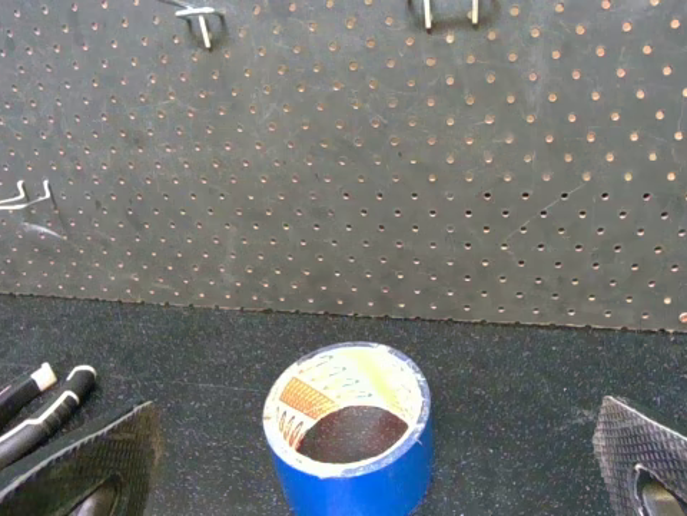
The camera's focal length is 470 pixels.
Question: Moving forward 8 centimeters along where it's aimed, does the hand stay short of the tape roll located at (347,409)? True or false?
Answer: True

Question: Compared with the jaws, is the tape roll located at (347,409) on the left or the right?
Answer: Left

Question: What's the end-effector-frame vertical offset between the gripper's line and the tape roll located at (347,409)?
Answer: 15.7 centimeters down

